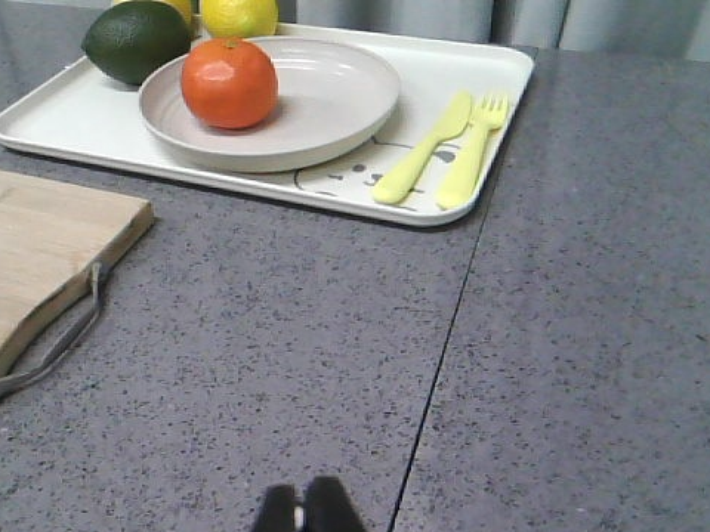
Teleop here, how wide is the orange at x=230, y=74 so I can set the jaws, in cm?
About 6.9 centimeters, judging by the image.
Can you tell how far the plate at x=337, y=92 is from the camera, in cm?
Depth: 59.6 centimeters.
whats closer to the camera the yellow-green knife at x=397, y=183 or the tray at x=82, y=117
I'd say the yellow-green knife.
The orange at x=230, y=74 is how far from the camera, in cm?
Estimated at 51.5 centimeters.
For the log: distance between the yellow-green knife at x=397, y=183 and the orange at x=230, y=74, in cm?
Around 14.4 centimeters.
